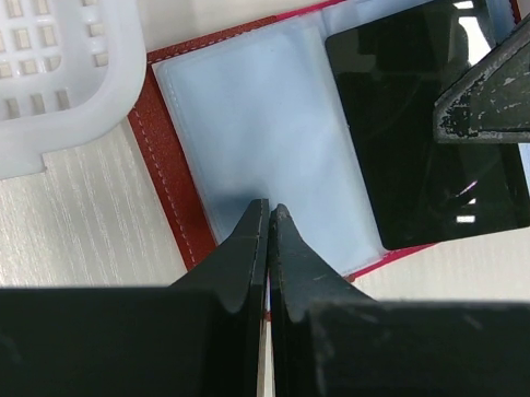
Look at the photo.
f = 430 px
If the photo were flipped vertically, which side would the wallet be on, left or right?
left
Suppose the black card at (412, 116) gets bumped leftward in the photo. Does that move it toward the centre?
yes
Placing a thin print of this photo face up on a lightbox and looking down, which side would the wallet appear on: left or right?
left
